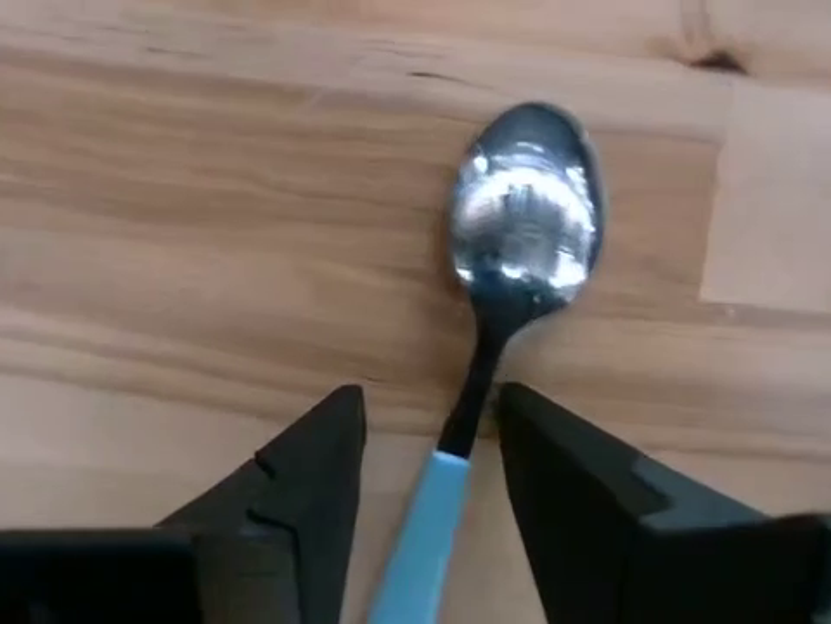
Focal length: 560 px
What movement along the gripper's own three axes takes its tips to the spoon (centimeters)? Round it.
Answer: Right by 1 centimeter, up by 4 centimeters and back by 0 centimeters.
